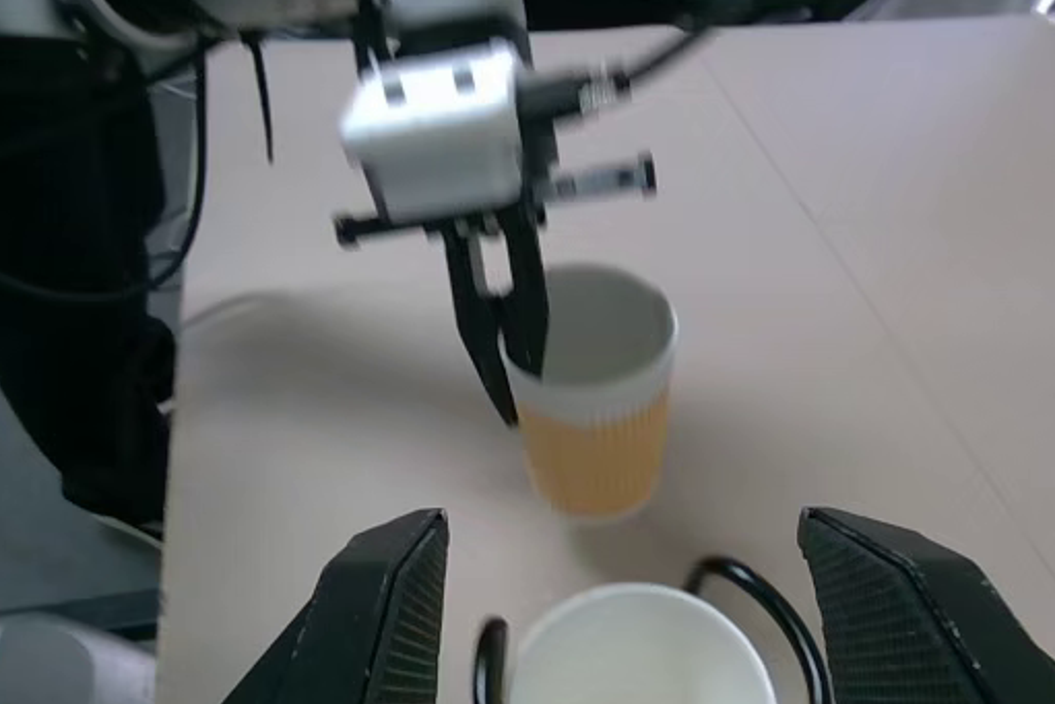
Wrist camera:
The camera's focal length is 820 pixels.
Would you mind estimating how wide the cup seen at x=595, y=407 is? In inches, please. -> 2.3
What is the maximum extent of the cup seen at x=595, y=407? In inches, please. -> 4.1
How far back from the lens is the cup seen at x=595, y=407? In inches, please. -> 11.7
